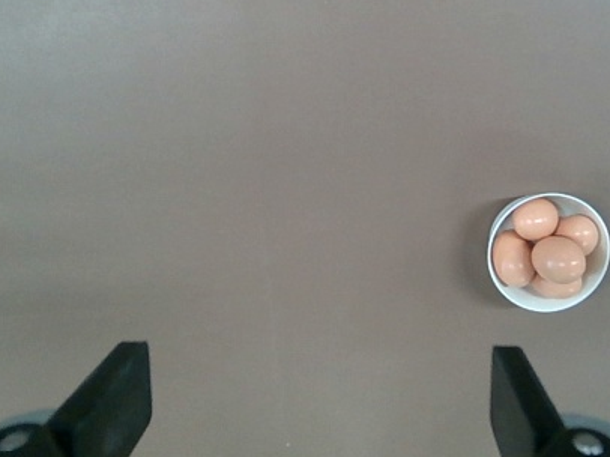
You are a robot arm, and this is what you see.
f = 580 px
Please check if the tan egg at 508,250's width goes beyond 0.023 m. yes
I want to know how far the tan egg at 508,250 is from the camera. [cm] about 56.0 cm
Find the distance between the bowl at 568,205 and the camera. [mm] about 574 mm
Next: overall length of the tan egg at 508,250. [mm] about 54 mm
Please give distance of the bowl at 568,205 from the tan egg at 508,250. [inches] about 3.0 in
